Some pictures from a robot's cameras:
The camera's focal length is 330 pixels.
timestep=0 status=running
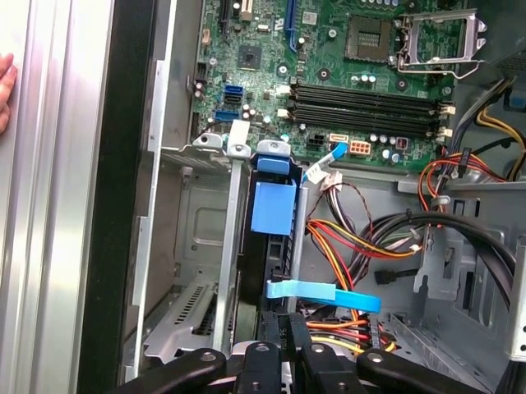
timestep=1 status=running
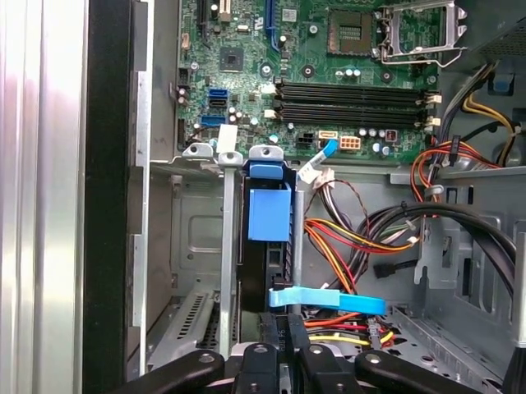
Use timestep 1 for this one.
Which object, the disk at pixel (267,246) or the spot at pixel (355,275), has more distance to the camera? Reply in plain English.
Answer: It's the spot at pixel (355,275).
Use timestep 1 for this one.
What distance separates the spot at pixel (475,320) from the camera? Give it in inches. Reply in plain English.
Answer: Estimated at 9.8 inches.
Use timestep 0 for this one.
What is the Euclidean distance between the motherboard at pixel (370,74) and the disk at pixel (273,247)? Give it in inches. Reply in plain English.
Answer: Best guess: 8.5 inches.
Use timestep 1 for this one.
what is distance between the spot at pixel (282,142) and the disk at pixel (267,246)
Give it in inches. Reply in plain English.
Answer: I get 6.1 inches.
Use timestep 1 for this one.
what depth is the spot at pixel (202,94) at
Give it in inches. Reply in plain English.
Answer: Depth: 11.7 inches.
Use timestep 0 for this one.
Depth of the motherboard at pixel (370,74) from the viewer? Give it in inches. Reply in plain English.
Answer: About 12.0 inches from the camera.
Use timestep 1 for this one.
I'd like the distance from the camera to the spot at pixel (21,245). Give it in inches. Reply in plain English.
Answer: About 12.4 inches.
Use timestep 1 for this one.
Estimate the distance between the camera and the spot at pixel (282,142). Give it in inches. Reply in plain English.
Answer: Around 11.9 inches.
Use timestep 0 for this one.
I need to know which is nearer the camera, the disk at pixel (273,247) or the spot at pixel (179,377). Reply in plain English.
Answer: It's the spot at pixel (179,377).
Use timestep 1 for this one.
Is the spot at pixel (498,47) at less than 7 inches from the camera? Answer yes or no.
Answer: No
